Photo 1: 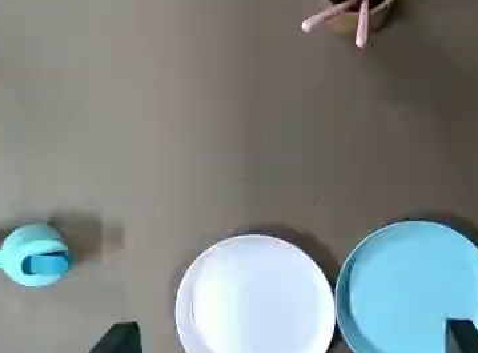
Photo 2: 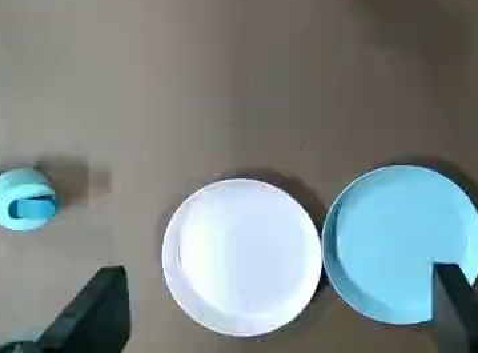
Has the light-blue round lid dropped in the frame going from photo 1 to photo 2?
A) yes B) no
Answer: B)
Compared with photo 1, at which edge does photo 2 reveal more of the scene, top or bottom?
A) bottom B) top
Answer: A)
